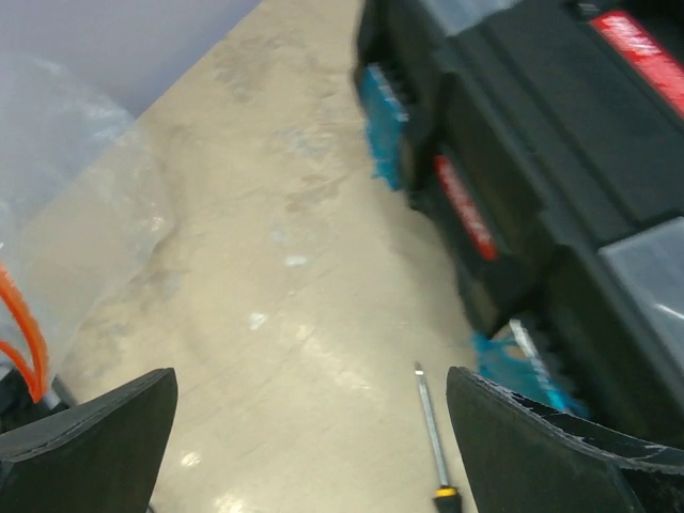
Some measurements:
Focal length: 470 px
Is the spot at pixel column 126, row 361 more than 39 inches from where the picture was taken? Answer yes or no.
No.
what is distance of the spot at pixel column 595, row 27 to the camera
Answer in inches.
About 10.0 inches.
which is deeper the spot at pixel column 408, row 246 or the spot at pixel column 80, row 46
It's the spot at pixel column 80, row 46.
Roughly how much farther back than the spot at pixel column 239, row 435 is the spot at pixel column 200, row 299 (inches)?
I'd say 2.6 inches.
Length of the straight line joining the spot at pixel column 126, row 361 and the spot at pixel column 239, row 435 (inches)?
They're about 5.8 inches apart.
